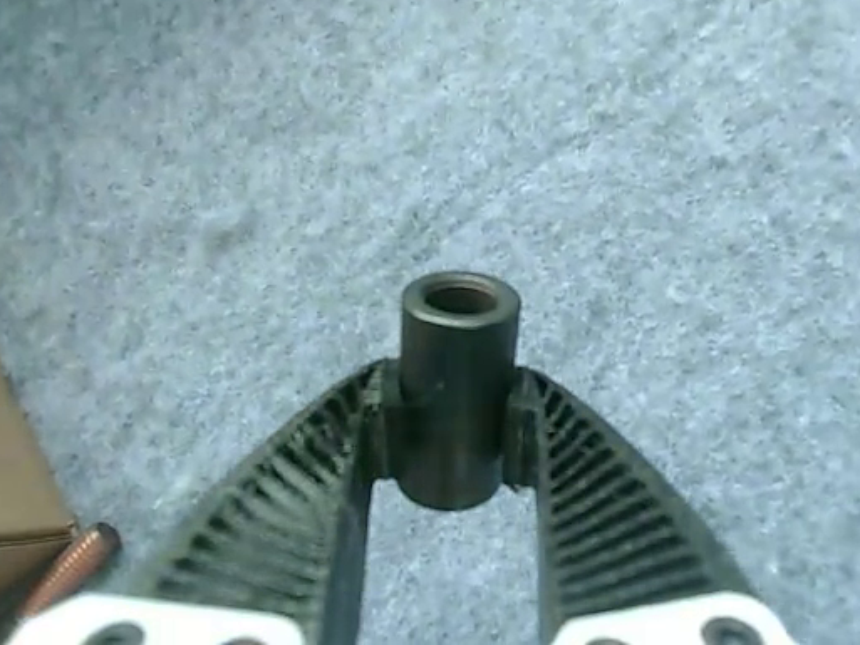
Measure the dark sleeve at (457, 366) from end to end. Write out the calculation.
Actual size ≈ 3.8 cm
Opposite edges: (450, 510), (462, 273)
Size in pixels = √((462 - 450)² + (510 - 273)²) = 237 px
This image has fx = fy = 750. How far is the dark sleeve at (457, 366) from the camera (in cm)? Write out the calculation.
Depth = focal length × actual size / size in pixels = 750 × 3.8 / 237 = 12.0 cm
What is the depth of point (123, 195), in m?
0.221
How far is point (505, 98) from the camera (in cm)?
19.7
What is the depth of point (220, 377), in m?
0.197
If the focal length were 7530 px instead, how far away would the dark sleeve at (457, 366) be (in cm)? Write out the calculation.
Depth = focal length × actual size / size in pixels = 7530 × 3.8 / 237 = 120.7 cm
